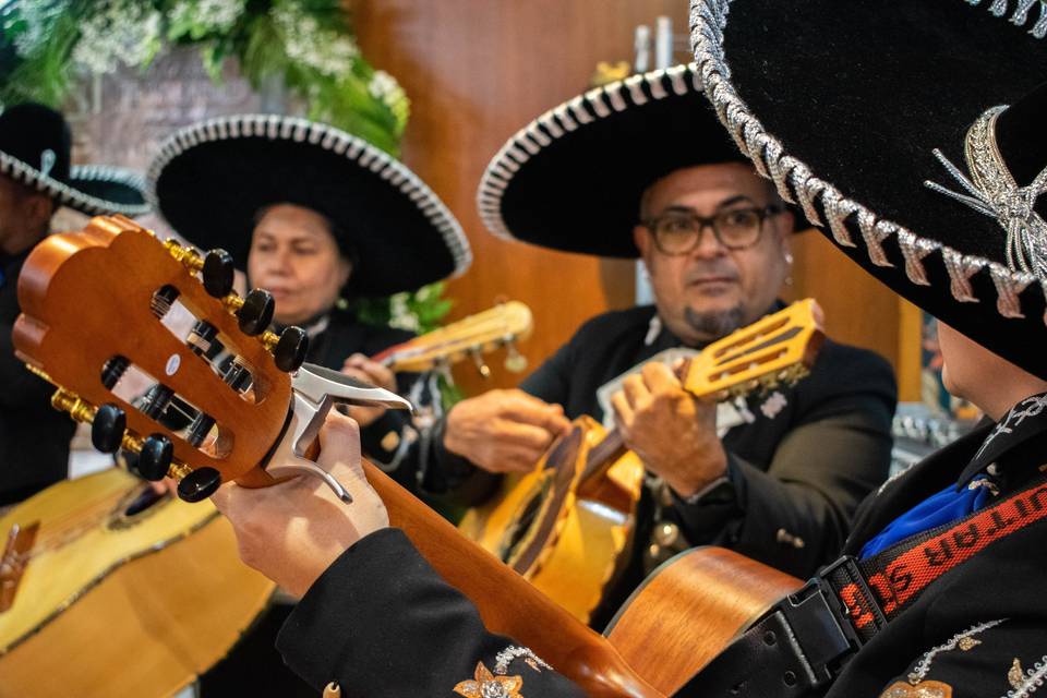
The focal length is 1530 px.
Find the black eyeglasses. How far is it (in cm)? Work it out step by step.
Position in the image: (721, 224)
Edges: (653, 235), (781, 212)
Size in pixels = sqrt((781 - 653)**2 + (235 - 212)**2) = 130 px
Physical size ~ 14.2 cm
Depth = focal length * physical size / size in pixels = 1530 * 14.2 / 130 = 167.1 cm
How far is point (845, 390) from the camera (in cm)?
161.0
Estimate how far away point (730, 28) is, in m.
1.09
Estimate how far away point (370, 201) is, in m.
2.05
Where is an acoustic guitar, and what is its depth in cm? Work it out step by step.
Position in the image: (610, 476)
Edges: (508, 564), (816, 305)
Size in pixels = sqrt((816 - 508)**2 + (564 - 305)**2) = 402 px
Physical size ~ 41.0 cm
Depth = focal length * physical size / size in pixels = 1530 * 41.0 / 402 = 156.0 cm
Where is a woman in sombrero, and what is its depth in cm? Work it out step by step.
Position in the image: (314, 236)
Edges: (203, 121), (412, 474)
Size in pixels = sqrt((412 - 203)**2 + (474 - 121)**2) = 410 px
Physical size ~ 55.4 cm
Depth = focal length * physical size / size in pixels = 1530 * 55.4 / 410 = 206.7 cm
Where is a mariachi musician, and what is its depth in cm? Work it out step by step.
Position in the image: (700, 297)
Edges: (569, 100), (792, 572)
Size in pixels = sqrt((792 - 569)**2 + (572 - 100)**2) = 522 px
Physical size ~ 56.9 cm
Depth = focal length * physical size / size in pixels = 1530 * 56.9 / 522 = 166.8 cm
